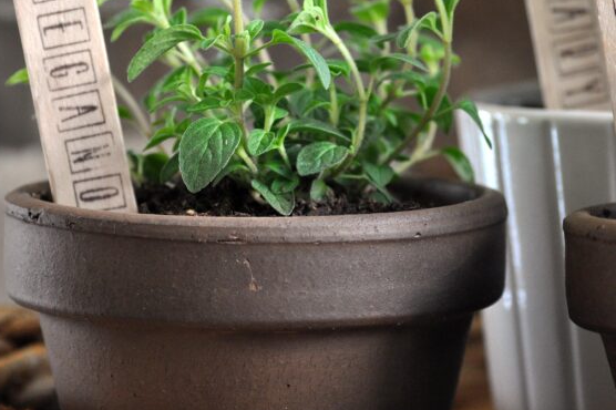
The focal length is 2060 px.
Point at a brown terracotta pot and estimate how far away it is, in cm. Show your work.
Location: (260, 330)
Edges: (9, 293), (465, 334)
Apparent span = sqrt((465 - 9)^2 + (334 - 293)^2) = 458 px
Actual span: about 13.3 cm
Depth = focal length * actual span / apparent span = 2060 * 13.3 / 458 = 59.8 cm
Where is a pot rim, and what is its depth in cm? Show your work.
Location: (277, 229)
Edges: (11, 216), (505, 216)
Apparent span = 505 - 11 = 494 px
Actual span: about 14.1 cm
Depth = focal length * actual span / apparent span = 2060 * 14.1 / 494 = 58.8 cm
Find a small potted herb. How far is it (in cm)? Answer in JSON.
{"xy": [269, 213], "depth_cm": 62.2}
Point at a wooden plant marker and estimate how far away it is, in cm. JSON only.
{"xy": [64, 51], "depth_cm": 63.6}
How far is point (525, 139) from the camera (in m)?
0.703
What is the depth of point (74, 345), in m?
0.617
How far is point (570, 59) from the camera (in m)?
0.703
